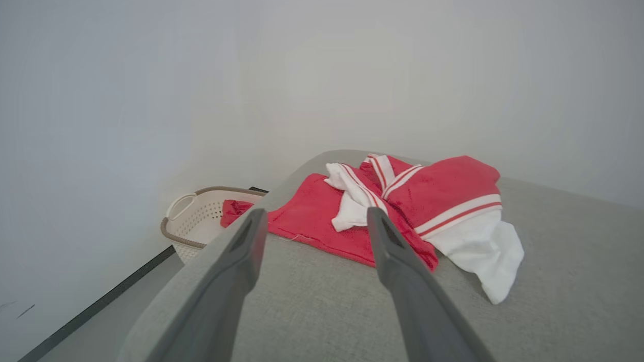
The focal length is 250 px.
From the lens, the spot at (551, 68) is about 48.7 cm away.
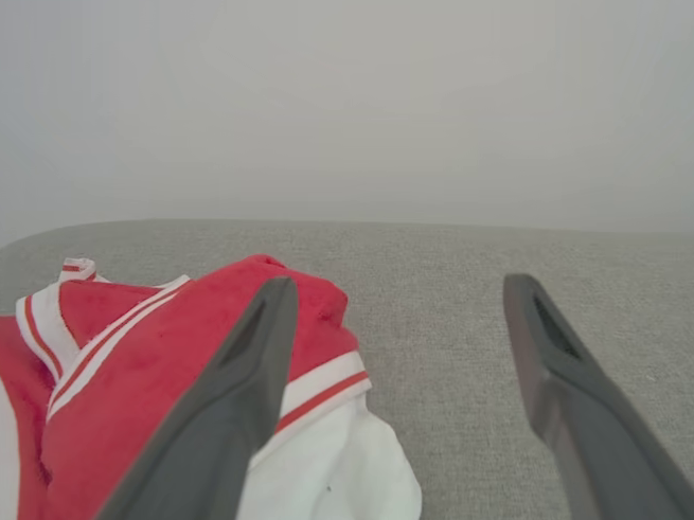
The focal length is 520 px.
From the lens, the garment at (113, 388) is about 22.3 cm away.
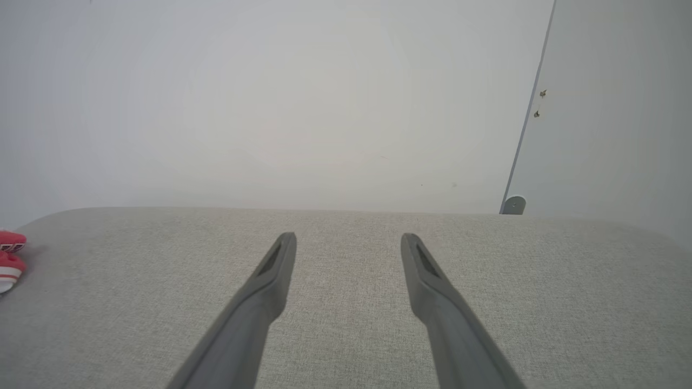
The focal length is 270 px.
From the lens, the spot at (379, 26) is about 42.8 cm away.
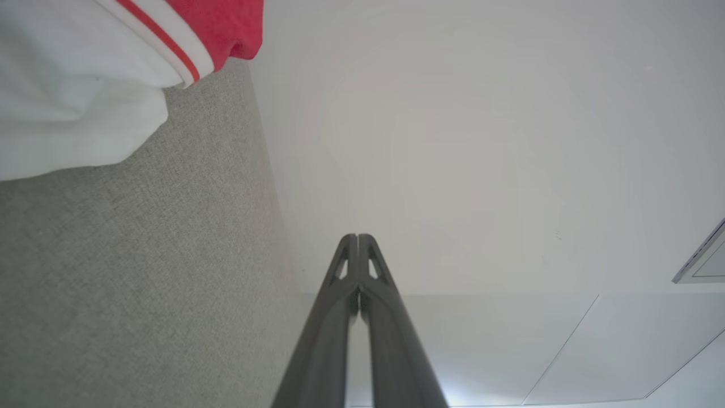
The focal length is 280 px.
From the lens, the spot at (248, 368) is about 28.1 cm away.
